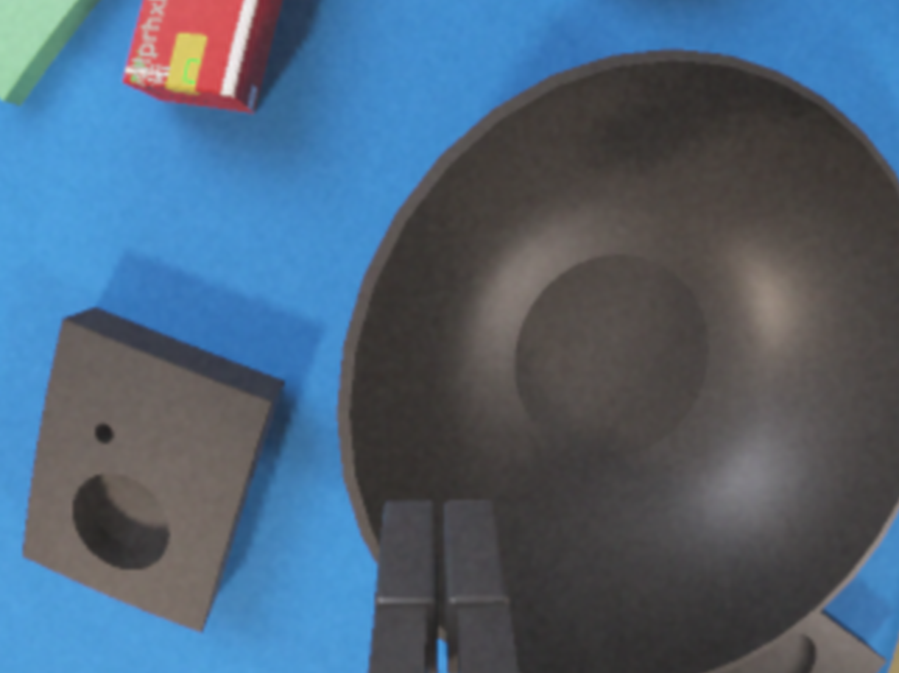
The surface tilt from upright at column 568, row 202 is 52°.
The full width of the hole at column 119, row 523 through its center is 37 millimetres.
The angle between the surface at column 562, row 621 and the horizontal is 67°.
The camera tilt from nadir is 12°.
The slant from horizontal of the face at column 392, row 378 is 60°.
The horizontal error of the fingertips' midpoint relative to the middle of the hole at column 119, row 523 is 111 millimetres.
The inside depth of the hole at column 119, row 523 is 16 millimetres.
